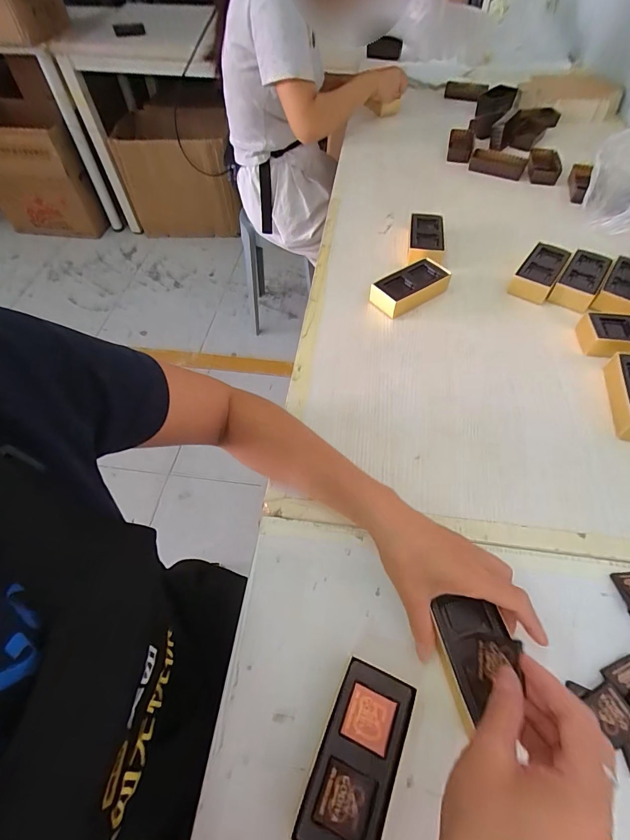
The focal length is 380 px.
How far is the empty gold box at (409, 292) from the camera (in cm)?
57.3
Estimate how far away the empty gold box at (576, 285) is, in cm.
58.0
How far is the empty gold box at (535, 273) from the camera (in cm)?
59.1
